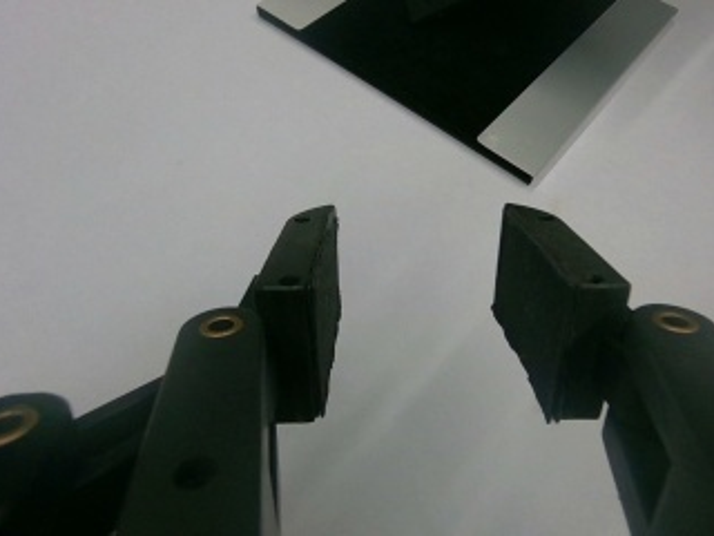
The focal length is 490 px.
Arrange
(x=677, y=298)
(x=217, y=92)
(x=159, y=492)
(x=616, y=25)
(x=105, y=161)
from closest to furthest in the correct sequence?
(x=159, y=492) < (x=677, y=298) < (x=105, y=161) < (x=217, y=92) < (x=616, y=25)

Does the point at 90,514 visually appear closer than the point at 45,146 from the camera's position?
Yes

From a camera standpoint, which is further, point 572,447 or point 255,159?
point 255,159

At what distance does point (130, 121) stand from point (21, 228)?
2.33 inches

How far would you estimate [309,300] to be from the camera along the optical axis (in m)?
0.080

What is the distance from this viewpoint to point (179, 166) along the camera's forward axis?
0.194 metres

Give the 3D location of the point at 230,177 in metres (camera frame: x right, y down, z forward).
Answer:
(-0.049, -0.035, 0.192)

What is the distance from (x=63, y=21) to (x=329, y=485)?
0.784 feet

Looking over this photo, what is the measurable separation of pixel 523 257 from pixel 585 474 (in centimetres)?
8.6

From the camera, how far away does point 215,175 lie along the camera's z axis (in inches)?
7.55

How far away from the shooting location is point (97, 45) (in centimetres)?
22.7

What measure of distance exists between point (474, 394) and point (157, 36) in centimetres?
21.3

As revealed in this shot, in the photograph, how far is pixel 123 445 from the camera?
0.222 feet

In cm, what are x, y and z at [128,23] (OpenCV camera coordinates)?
(-10.8, -11.6, 23.5)

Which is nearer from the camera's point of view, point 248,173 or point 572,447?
point 572,447

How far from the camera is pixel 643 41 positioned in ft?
0.801

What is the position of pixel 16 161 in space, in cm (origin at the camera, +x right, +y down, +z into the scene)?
(-12.9, -4.1, 19.3)

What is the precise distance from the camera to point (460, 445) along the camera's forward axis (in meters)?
0.144

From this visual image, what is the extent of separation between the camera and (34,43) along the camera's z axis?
0.226 metres

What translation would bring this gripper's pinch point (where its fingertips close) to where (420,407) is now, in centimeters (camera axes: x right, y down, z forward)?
(0.8, 4.8, 4.3)

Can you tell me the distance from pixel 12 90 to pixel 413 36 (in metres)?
0.178

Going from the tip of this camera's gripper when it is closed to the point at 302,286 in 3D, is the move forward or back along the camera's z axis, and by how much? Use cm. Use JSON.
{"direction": "back", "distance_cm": 2.7}

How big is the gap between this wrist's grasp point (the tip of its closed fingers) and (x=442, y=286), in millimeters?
67

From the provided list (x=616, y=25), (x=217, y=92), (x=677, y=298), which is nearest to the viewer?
(x=677, y=298)

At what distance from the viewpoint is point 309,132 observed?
0.204 meters

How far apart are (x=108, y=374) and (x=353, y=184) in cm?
10.7

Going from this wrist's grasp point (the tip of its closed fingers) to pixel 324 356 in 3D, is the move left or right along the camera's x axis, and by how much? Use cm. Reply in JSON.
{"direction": "left", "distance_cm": 1.8}
